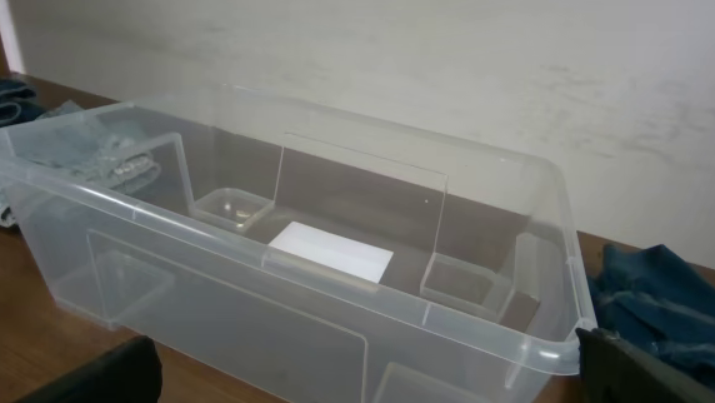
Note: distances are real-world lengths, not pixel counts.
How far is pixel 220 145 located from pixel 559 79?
0.437 meters

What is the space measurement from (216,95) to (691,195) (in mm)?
603

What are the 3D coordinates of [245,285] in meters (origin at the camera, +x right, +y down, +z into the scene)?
(-0.062, 0.046, 0.221)

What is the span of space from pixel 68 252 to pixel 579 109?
1.881 feet

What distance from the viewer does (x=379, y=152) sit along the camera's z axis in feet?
1.464

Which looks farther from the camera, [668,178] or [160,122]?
[668,178]

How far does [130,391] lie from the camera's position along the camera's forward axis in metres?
0.079

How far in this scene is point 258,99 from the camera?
0.467m

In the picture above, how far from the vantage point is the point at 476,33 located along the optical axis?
54.0 cm

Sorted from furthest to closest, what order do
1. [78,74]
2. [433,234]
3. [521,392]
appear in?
[78,74]
[433,234]
[521,392]

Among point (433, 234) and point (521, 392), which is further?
point (433, 234)

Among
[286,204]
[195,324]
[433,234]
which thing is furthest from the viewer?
[286,204]

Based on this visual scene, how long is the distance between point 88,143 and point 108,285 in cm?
12.7

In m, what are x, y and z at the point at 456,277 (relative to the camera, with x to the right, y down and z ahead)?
(0.106, 0.080, 0.431)

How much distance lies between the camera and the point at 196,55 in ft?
2.352

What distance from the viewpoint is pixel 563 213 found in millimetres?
281

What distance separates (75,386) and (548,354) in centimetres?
16.4

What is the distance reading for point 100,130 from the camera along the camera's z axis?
341mm

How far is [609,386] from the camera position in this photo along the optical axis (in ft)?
0.253

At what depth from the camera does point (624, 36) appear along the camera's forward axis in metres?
0.483

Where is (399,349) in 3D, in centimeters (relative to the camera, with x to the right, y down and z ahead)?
(2.0, 7.2, 19.5)

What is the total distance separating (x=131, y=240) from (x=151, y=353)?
18.4cm

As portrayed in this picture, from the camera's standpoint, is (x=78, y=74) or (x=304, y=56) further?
(x=78, y=74)
